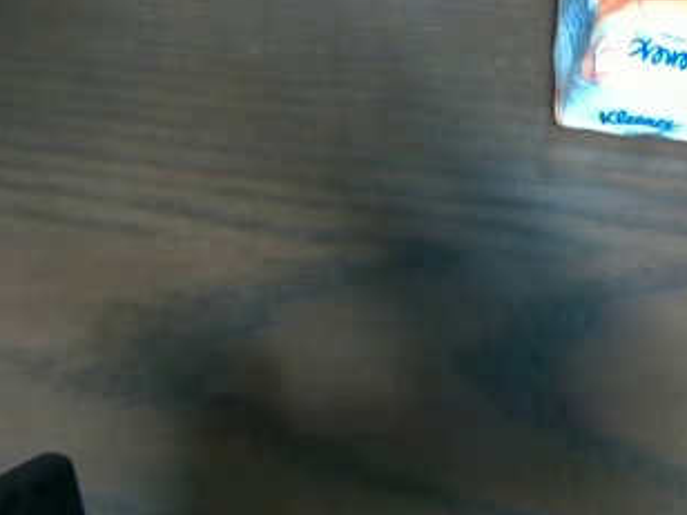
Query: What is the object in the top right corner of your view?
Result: A pack of Kleenex tissues.
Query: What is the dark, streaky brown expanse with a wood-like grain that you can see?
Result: It looks like a wooden surface, such as a tabletop.
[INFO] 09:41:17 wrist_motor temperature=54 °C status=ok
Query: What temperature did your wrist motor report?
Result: 54 °C
Query: depth from camera for the tissue pack at (659, 23)
Reply in plain English.
Result: Approximately 193 mm.
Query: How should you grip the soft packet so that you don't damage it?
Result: Close on it gently from its sides, since squeezing hard could crush or tear it.
Query: From the camera, how far is the table at (268, 286)? Reply in plain English.
Result: It's roughly 202 mm from the lens.
Query: What's the camera depth reading for the surface at (97, 426)? Reply in plain English.
Result: Estimated at 191 mm.
